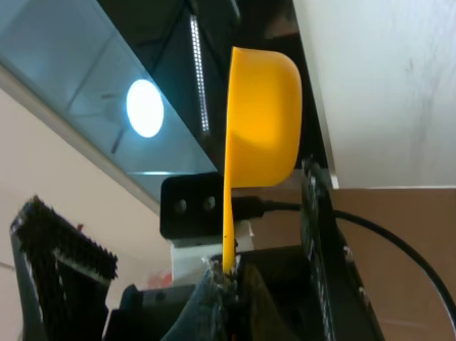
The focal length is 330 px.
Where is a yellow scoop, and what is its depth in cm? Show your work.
Pixel: (264, 107)
Opposite edges: (225, 160), (294, 163)
Apparent size = sqrt((294 - 225)**2 + (163 - 160)**2) = 69 px
Physical size ~ 2.6 cm
Distance from the camera = focal length * physical size / apparent size = 330 * 2.6 / 69 = 12.4 cm
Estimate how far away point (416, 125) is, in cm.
82.1
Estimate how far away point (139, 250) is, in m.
2.369
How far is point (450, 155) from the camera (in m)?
0.891
